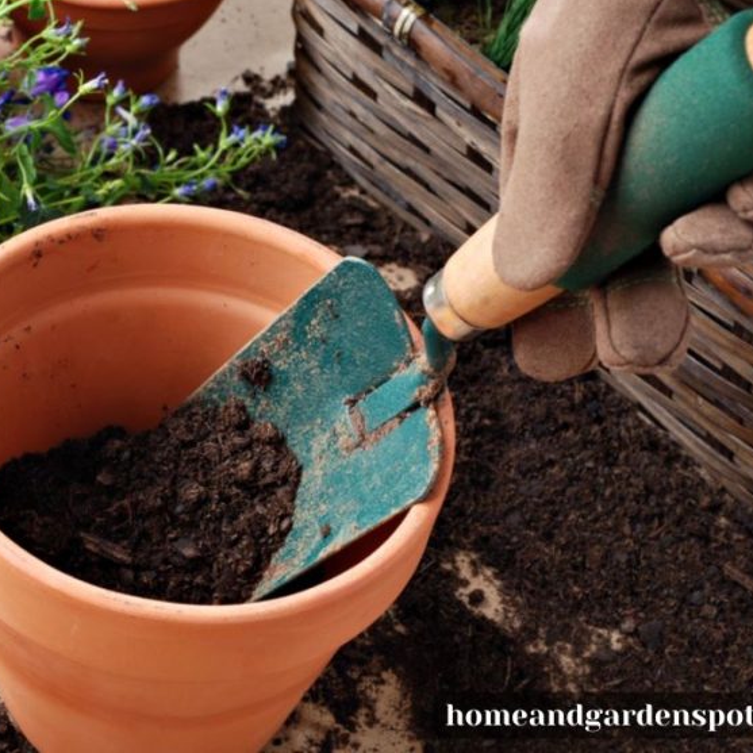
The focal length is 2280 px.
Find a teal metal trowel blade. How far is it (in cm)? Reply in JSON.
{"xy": [339, 411], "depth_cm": 69.5}
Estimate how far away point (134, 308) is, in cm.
72.2
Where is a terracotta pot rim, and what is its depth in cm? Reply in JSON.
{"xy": [81, 587], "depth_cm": 61.3}
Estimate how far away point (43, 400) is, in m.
0.73
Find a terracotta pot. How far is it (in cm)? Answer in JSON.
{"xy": [91, 376], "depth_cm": 73.7}
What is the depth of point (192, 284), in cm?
72.1
